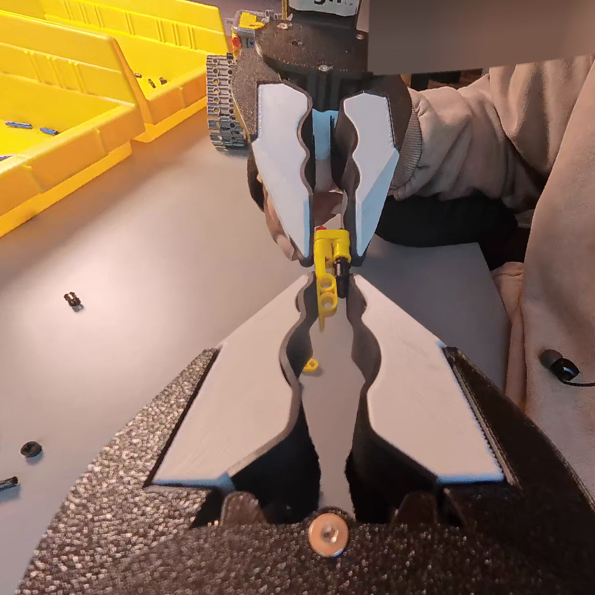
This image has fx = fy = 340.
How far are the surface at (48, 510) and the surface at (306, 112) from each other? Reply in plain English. Looks like 0.226 meters.
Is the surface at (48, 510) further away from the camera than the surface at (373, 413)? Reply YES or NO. YES
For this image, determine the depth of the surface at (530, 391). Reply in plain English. I'd say 0.203 meters.
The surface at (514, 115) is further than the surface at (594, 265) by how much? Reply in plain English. 0.107 meters.
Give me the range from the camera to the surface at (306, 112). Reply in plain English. Depth: 0.172 meters.
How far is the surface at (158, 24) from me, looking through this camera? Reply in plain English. 0.529 meters, roughly.
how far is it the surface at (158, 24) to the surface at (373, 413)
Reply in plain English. Estimated: 0.640 meters.
